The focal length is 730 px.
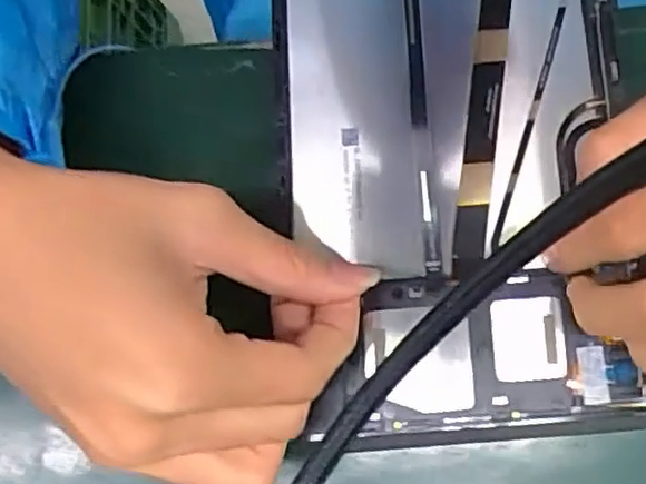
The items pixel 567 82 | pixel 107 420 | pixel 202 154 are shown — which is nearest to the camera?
pixel 107 420

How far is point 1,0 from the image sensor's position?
31.0 cm

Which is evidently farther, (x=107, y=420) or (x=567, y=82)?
(x=567, y=82)

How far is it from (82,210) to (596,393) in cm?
19.7

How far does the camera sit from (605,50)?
302 millimetres

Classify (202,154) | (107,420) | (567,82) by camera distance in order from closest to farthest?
(107,420) → (567,82) → (202,154)

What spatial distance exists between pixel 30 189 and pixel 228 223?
60 mm

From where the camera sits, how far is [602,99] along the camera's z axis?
29.7 centimetres

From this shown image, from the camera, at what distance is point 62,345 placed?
0.23 metres

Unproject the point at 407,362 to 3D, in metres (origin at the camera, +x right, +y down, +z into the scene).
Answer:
(0.017, 0.023, 0.141)

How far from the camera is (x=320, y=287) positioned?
10.62 inches

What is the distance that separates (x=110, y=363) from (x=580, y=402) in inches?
6.79

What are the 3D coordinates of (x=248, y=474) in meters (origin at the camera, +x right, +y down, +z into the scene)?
(-0.024, 0.079, 0.261)

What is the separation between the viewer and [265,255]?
262 millimetres

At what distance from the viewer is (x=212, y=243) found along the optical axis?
25.1 cm

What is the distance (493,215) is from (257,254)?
0.10 metres

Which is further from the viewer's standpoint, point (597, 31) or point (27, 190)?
point (597, 31)

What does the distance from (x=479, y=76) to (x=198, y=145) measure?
0.440 ft

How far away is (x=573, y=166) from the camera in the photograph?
29.7 cm

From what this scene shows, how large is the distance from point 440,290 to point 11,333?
6.00 inches

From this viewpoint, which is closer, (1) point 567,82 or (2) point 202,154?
(1) point 567,82

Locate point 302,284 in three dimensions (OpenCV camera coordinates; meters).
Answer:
(-0.006, 0.015, 0.268)

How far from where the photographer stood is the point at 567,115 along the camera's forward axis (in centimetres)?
30.1
